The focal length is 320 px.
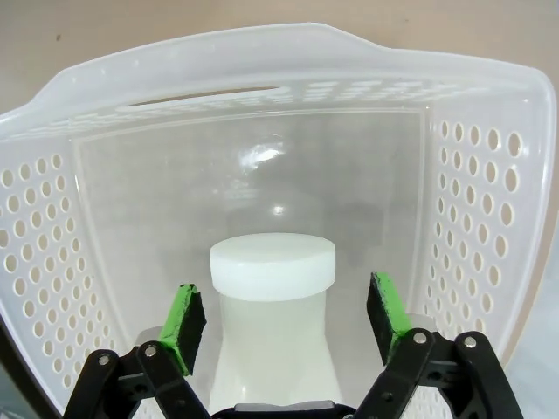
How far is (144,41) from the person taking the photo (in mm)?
137

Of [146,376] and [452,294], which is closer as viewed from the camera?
[146,376]

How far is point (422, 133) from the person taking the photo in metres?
0.15

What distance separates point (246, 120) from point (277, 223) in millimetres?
55

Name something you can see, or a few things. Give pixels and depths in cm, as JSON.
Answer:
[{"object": "basket wall", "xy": [476, 175], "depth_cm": 11.3}]

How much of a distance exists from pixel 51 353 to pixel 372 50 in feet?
0.64

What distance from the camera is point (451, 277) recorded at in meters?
0.14

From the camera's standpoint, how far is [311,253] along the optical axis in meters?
0.12

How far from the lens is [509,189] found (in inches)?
3.66

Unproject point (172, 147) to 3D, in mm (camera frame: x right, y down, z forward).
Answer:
(-57, -35, 153)

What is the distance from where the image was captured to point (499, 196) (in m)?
0.10

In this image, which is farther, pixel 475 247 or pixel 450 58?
pixel 475 247

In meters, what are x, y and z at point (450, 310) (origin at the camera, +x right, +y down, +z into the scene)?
(0.084, 0.048, 0.140)

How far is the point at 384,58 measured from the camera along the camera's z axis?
0.07 m

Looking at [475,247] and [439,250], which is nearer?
[475,247]

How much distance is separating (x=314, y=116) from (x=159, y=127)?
0.08 m

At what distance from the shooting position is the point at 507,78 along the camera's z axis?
73 millimetres

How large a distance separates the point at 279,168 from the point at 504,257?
0.360 ft
